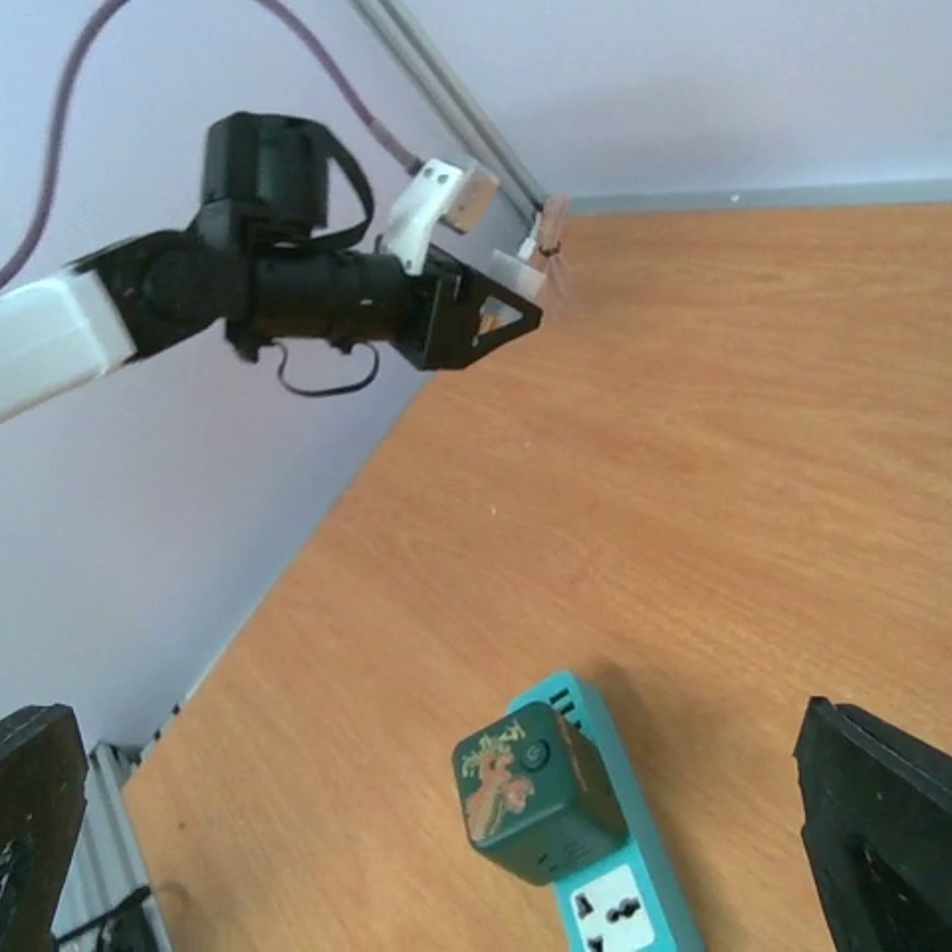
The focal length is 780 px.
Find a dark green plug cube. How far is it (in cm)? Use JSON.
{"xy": [538, 798], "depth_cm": 33.4}
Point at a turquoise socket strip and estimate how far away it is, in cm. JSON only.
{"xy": [560, 689], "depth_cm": 43.1}
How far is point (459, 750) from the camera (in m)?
0.37
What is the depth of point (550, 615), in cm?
50.7
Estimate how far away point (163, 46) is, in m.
0.65
